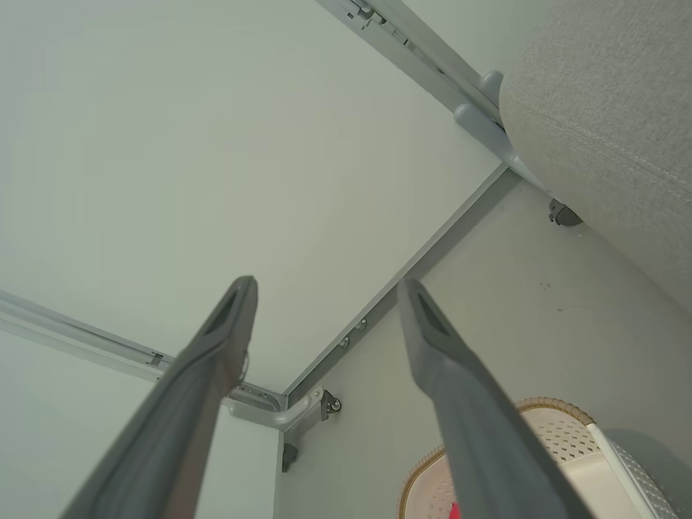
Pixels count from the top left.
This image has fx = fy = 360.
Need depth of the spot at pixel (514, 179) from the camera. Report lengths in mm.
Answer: 808 mm
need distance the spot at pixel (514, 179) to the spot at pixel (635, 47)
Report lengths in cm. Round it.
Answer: 57 cm
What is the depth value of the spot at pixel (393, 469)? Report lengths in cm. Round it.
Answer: 74 cm
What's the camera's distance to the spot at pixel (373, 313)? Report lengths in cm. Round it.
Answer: 106 cm
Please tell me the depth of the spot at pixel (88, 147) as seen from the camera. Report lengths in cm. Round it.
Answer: 66 cm
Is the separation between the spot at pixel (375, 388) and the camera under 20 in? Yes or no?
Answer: no
